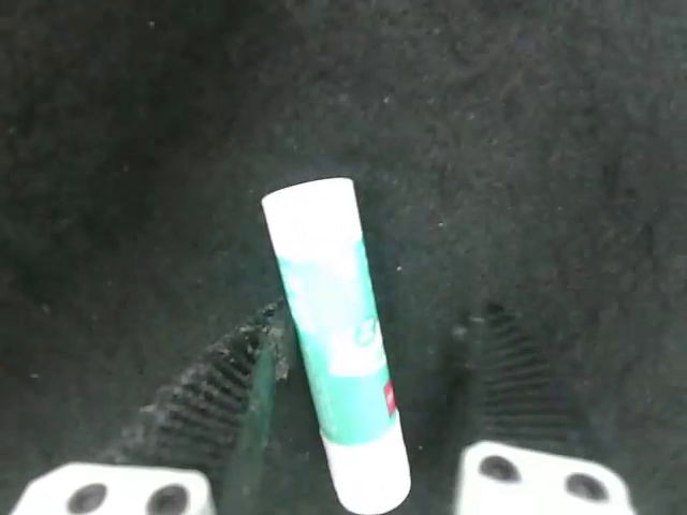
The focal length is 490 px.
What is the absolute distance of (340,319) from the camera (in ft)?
0.384

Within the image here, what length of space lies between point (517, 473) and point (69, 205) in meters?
0.112

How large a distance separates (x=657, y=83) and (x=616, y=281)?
5.3cm

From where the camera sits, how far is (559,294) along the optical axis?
0.135 metres

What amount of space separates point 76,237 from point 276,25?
7.1cm

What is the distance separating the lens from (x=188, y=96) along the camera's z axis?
0.378 feet

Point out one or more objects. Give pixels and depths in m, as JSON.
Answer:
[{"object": "green-and-white tube", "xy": [332, 321], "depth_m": 0.117}]

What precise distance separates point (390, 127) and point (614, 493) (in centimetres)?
8.7

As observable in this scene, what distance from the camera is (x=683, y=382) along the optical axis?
14.4 centimetres

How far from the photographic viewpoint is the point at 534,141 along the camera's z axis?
12.5 centimetres

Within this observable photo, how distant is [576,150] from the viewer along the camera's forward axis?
0.414 feet

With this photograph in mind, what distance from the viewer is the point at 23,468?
135mm

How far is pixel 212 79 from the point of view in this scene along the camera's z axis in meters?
0.115

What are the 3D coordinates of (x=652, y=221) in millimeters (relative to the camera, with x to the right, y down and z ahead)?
(85, -8, 132)

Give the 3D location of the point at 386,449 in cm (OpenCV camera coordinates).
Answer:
(1.3, 5.2, 12.9)
